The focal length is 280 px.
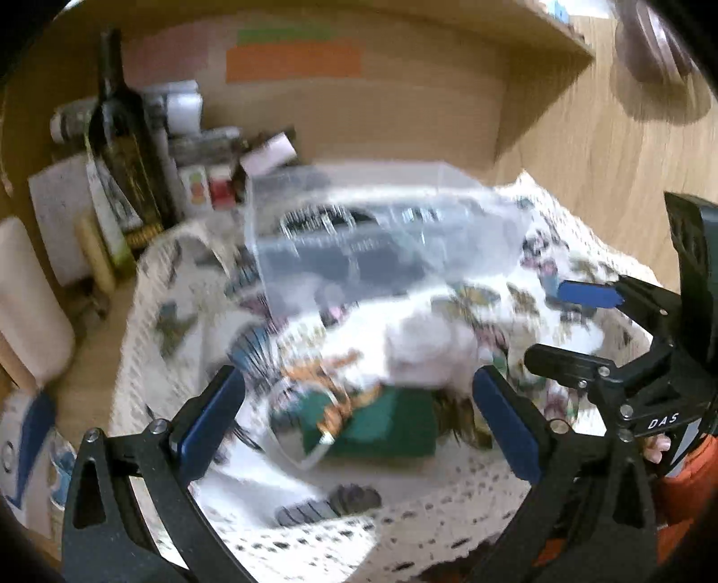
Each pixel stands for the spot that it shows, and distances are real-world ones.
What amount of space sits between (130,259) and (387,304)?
0.31 metres

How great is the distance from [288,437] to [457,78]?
581 mm

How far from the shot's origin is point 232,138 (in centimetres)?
26.5

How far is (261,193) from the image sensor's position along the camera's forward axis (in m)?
0.29

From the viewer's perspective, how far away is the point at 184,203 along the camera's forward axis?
0.28 meters

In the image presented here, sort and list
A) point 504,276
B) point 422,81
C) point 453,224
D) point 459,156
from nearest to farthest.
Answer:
point 453,224 → point 504,276 → point 422,81 → point 459,156

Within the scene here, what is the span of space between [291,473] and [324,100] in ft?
1.51

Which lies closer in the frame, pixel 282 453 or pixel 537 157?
pixel 282 453

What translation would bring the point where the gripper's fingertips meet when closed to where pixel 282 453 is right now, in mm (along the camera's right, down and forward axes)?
(-41, 54, -3)

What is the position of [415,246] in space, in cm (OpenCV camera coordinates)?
(4.4, -3.4, 20.9)

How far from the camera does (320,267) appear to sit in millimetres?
191

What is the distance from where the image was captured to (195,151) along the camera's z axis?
24.5cm

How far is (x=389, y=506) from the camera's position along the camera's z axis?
10.6cm

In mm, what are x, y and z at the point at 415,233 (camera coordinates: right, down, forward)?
(42, -42, 199)

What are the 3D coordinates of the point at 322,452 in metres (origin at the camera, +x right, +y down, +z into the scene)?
(-0.019, 0.085, 0.126)

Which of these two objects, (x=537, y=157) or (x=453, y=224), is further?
(x=537, y=157)

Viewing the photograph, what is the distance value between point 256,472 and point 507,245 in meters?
0.28

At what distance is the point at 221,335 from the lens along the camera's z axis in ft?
0.62

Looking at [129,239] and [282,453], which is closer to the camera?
[282,453]

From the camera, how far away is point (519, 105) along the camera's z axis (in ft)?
1.27

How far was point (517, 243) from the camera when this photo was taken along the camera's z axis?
25.0 centimetres

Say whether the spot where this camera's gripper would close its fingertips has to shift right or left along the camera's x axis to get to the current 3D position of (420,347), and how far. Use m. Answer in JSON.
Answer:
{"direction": "right", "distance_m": 0.046}

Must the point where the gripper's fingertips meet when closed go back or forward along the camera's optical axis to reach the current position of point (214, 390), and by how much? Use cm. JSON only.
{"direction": "back", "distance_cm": 4.8}

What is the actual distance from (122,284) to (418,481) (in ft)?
1.19

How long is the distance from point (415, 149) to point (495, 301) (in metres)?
0.35

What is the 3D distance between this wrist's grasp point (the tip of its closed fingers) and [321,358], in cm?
6.2

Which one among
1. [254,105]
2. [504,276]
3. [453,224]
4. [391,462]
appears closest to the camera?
[391,462]
